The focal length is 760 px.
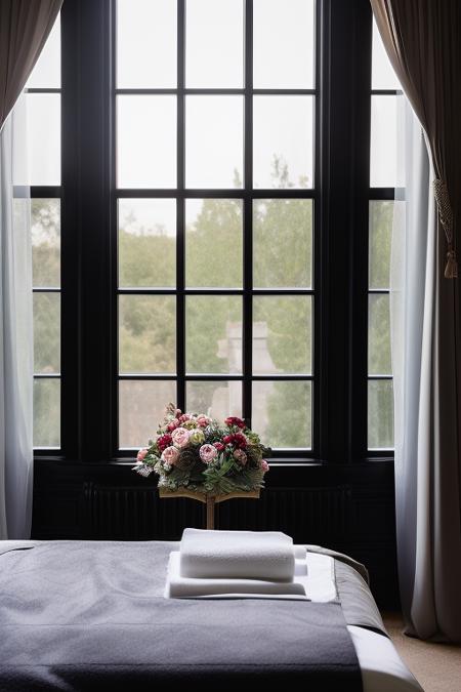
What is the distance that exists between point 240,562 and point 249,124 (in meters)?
2.46

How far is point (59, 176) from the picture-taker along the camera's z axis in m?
3.88

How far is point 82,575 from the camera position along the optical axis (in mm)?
2340

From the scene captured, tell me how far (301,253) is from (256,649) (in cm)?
250

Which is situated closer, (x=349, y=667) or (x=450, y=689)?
(x=349, y=667)

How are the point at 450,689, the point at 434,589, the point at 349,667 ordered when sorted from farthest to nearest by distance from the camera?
the point at 434,589, the point at 450,689, the point at 349,667

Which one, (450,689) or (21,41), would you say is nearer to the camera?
(450,689)

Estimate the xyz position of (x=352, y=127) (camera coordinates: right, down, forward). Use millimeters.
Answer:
(616, -1098, 3818)

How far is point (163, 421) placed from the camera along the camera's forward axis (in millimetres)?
3736

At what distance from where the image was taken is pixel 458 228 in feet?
12.0

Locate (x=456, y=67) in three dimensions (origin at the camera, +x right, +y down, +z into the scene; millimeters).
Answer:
(1067, -1316, 3584)

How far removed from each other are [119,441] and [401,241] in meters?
1.77

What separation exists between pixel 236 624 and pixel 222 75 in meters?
2.92

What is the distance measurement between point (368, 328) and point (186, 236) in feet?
3.46

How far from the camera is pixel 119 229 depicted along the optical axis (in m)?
3.96

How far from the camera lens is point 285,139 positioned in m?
3.95

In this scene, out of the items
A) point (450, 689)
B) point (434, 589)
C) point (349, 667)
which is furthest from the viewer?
point (434, 589)

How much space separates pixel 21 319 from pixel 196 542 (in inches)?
72.1

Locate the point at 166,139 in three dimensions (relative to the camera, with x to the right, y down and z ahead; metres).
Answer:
(-0.33, -1.08, 3.96)

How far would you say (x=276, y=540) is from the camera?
2.40 meters

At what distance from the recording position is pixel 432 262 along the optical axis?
141 inches

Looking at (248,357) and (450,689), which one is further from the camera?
(248,357)

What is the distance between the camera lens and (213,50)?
392cm
